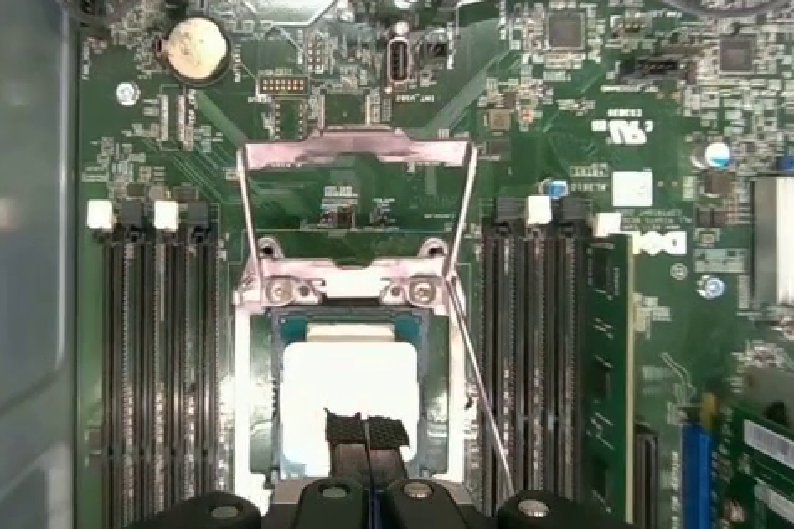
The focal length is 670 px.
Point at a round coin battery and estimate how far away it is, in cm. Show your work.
Pixel: (191, 46)
Opposite edges: (173, 27), (219, 73)
Size in pixels = √((219 − 173)² + (73 − 27)²) = 65 px
Physical size ≈ 2.2 cm
Distance = focal length × physical size ÷ size in pixels = 670 × 2.2 ÷ 65 = 22.7 cm
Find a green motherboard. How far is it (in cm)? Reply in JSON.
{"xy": [630, 141], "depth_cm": 22.3}
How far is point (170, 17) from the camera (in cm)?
22.3
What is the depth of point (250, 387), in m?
0.219
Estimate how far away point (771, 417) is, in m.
0.187
